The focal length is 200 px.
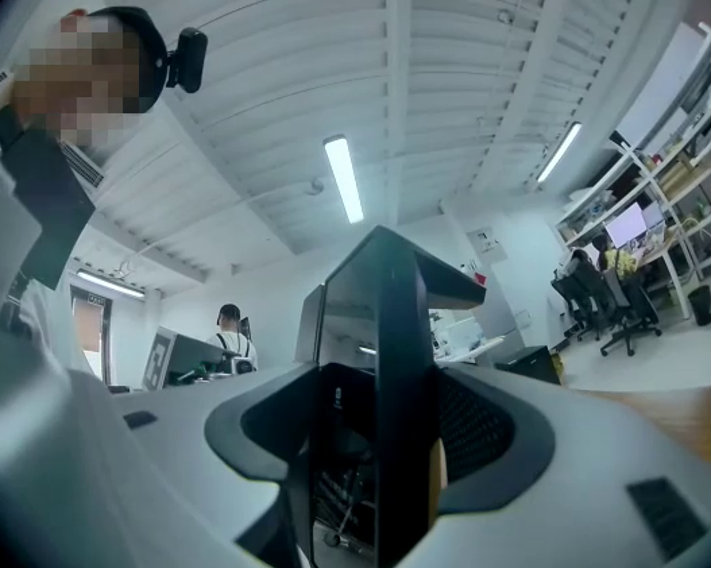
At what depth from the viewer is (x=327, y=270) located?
3026 millimetres

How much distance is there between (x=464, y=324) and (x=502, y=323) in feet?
2.461

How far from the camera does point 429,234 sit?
2.938 m

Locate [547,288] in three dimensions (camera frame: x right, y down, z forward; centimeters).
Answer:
(280.3, 12.8, 225.6)

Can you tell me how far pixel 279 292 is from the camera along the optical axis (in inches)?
119.70

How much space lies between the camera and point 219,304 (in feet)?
10.234

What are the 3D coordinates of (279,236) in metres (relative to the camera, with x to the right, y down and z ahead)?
(-1.051, -0.637, 2.689)

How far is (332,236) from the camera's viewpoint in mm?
3209

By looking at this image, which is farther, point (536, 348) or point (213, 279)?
point (213, 279)

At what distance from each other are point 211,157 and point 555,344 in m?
4.441

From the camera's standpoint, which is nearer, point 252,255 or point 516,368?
point 516,368

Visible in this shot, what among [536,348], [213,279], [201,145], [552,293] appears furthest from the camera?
[213,279]

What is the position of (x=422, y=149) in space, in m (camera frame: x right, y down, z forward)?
(0.728, -1.488, 1.871)

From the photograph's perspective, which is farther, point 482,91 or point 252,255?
point 252,255

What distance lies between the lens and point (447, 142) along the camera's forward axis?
188.2 cm

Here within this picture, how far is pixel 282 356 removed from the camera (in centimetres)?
276.0

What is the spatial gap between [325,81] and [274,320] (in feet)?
9.527

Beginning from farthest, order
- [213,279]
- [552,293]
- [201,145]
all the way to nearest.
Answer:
[213,279]
[552,293]
[201,145]

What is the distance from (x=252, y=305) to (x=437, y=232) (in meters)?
3.098

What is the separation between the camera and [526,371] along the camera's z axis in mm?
1317

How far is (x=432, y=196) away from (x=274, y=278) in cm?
279.5

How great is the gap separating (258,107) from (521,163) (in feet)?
12.300

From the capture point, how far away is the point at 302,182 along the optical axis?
5.925ft
